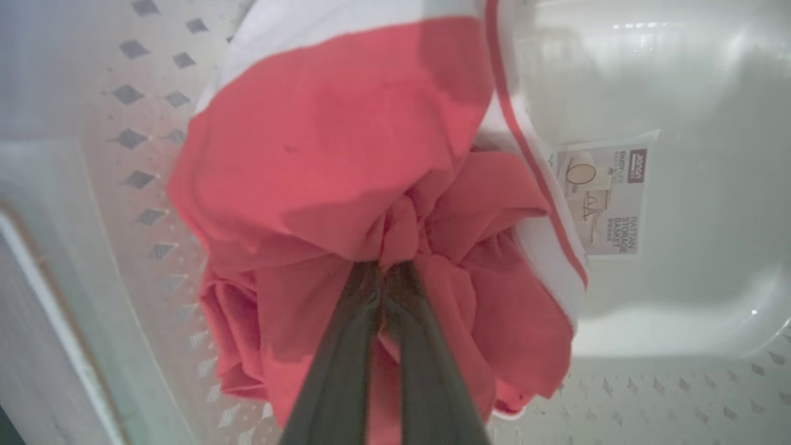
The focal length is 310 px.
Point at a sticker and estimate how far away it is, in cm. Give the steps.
Location: (609, 197)
Edges: (603, 141), (621, 256)
Size in pixels = sqrt((621 - 603)^2 + (256 - 141)^2) = 116 px
Real size: about 6.1 cm
Distance = focal length * real size / size in pixels = 310 * 6.1 / 116 = 16.3 cm
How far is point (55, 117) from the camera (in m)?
0.081
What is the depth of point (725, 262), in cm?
13.9
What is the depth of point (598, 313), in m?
0.168
